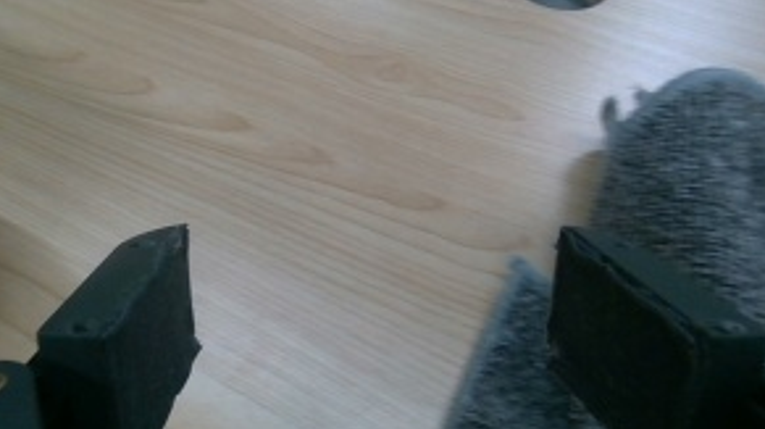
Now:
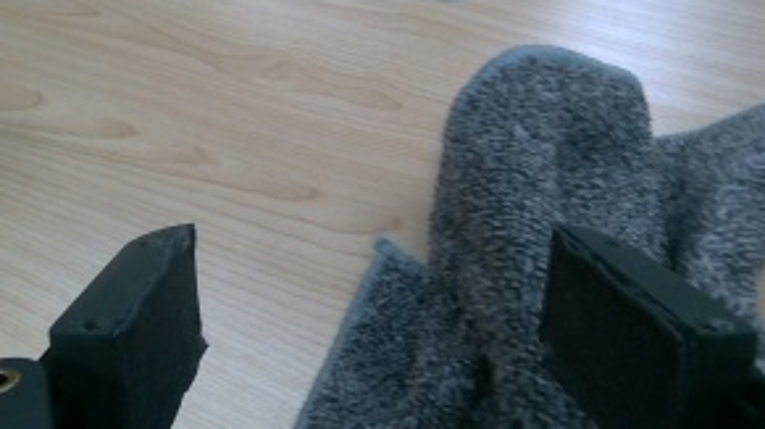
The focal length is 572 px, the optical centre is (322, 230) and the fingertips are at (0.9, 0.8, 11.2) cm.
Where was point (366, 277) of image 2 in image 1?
[502, 297]
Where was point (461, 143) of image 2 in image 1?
[636, 168]
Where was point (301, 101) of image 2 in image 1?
[418, 106]
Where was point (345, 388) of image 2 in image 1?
[495, 414]
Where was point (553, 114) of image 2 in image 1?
[746, 144]
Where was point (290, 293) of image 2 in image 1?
[419, 307]
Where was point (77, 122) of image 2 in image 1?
[189, 112]
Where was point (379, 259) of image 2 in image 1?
[517, 279]
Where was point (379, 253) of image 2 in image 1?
[516, 273]
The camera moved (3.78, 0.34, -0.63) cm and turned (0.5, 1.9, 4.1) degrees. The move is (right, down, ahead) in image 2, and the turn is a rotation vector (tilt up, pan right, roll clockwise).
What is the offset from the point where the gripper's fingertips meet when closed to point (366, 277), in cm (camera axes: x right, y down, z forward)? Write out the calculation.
In image 1: (502, 297)
Lens distortion: small
Without the rotation = (502, 297) rotated by (-0.5, -1.9, -4.1) degrees = (486, 289)
Parallax in x = 486 - 366 = 120 px
Pixels from centre = 486 - 322 = 164 px
Depth = (focal length × move right - pixels from centre × move ahead) / parallax = (572 × 3.78 - 164 × (-0.63)) / 120 = (2162.16 - (-103.32)) / 120 = 2265.48 / 120 = 18.9 cm
Right of the camera = (x - centre x) × depth / focal length = (366 - 322) × 18.9 / 572 = 1.5 cm
Down from the camera = (y - centre y) × depth / focal length = (277 - 230) × 18.9 / 572 = 1.6 cm
From the fingertips = (right, down, depth) - fingertips = (1.5, 1.6, 18.9) - (0.9, 0.8, 11.2) = (0.6, 0.8, 7.7) cm
Would the fingertips close on that exact spot? no
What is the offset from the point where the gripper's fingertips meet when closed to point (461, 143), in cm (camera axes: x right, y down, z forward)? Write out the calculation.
In image 1: (636, 168)
Lens distortion: small
Without the rotation = (636, 168) rotated by (-0.5, -1.9, -4.1) degrees = (607, 153)
Parallax in x = 607 - 461 = 146 px
Pixels from centre = 607 - 322 = 285 px
Depth = (focal length × move right - pixels from centre × move ahead) / parallax = (572 × 3.78 - 285 × (-0.63)) / 146 = (2162.16 - (-179.55)) / 146 = 2341.71 / 146 = 16.0 cm
Right of the camera = (x - centre x) × depth / focal length = (461 - 322) × 16.0 / 572 = 3.9 cm
Down from the camera = (y - centre y) × depth / focal length = (143 - 230) × 16.0 / 572 = -2.4 cm
From the fingertips = (right, down, depth) - fingertips = (3.9, -2.4, 16.0) - (0.9, 0.8, 11.2) = (3.0, -3.2, 4.8) cm
Would the fingertips close on that exact spot? no
